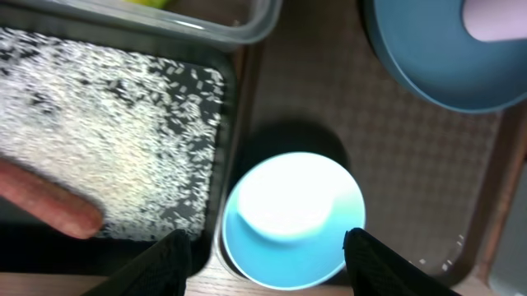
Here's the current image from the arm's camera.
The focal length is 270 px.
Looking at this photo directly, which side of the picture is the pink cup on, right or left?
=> right
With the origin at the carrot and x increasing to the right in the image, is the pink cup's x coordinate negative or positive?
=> positive
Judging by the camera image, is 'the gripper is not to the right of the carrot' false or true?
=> false
